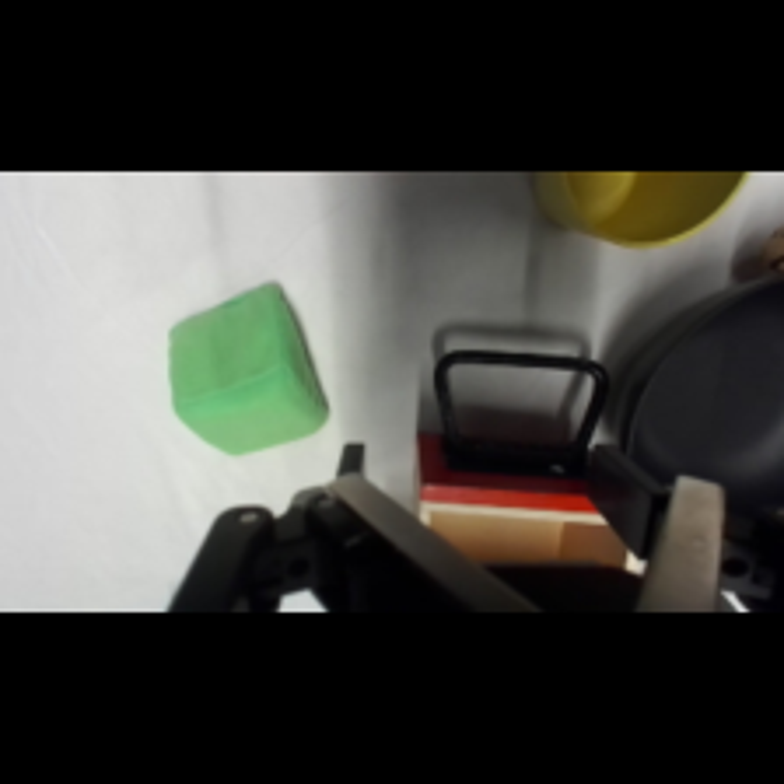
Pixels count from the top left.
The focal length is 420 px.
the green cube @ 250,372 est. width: 0.087 metres.
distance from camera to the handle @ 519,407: 0.294 metres.
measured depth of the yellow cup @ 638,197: 0.241 metres.
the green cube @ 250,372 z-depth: 0.248 metres.
